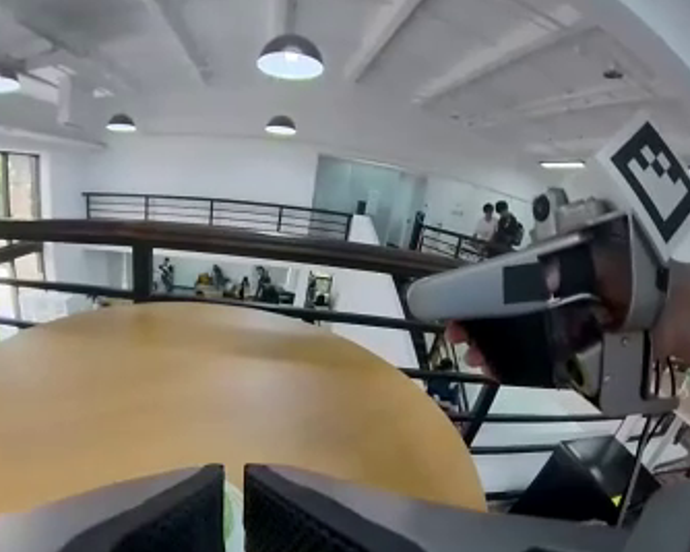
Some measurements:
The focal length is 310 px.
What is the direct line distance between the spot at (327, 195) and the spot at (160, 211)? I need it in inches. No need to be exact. approx. 140 inches
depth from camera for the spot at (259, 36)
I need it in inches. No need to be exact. approx. 163 inches
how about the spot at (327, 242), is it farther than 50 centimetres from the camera yes
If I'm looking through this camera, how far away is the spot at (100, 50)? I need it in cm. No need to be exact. approx. 338 centimetres
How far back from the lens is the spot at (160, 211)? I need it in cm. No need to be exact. approx. 571 centimetres
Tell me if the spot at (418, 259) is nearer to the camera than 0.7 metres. no
